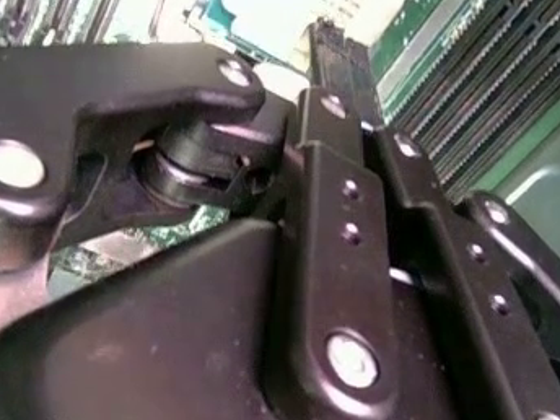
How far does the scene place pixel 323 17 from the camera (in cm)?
17.8

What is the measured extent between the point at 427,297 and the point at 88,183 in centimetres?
5.2

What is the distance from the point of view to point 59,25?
18.2cm

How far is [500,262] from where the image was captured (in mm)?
95

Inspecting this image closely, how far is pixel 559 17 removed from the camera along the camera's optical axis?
186 mm

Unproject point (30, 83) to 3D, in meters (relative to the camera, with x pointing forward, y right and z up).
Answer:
(0.081, -0.031, 0.016)

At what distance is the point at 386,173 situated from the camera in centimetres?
10.9

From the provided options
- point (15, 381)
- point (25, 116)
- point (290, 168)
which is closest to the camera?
point (15, 381)

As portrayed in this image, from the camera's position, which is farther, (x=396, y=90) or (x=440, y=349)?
(x=396, y=90)

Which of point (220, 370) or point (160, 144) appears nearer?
point (220, 370)

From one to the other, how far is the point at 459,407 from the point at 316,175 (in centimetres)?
3.5

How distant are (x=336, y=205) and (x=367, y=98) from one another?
0.05m

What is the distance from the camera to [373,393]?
61 mm

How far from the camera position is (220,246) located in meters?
0.08

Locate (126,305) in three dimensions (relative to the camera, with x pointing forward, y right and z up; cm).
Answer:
(6.2, -1.5, -0.9)

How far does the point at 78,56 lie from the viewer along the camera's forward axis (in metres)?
0.09

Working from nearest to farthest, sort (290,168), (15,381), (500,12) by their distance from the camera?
(15,381)
(290,168)
(500,12)

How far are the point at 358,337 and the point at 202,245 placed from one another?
22 millimetres

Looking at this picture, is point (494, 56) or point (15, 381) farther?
point (494, 56)

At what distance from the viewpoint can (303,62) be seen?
18.6 centimetres

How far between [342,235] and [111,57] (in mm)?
43

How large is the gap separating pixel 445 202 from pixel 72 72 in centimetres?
5.9

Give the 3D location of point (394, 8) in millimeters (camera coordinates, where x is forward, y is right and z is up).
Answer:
(177, 30, 53)
